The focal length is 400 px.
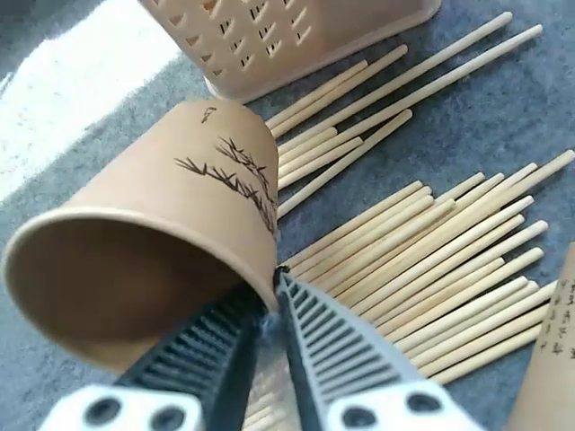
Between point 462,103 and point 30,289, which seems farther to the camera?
point 462,103

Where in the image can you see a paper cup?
[154,233]

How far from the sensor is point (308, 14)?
192 millimetres

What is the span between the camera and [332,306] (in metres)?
0.111

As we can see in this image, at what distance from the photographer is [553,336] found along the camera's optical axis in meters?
0.164

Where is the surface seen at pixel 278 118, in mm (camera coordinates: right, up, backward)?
(-5, 55, -234)

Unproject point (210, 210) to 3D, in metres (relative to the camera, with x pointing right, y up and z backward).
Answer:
(-0.020, 0.001, -0.106)

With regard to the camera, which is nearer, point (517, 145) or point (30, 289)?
point (30, 289)

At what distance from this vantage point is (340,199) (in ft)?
0.745

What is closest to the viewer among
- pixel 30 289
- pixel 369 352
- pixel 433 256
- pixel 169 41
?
pixel 369 352

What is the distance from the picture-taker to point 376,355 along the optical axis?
0.303 feet

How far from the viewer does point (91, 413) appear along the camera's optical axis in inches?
2.89

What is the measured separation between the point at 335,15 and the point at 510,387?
0.202 meters

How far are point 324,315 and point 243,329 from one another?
0.022 metres

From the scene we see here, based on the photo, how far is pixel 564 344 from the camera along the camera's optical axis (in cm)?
15.7

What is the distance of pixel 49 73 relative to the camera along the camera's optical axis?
27.8cm

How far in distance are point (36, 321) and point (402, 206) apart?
0.170 meters

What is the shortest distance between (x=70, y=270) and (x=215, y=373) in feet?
0.216
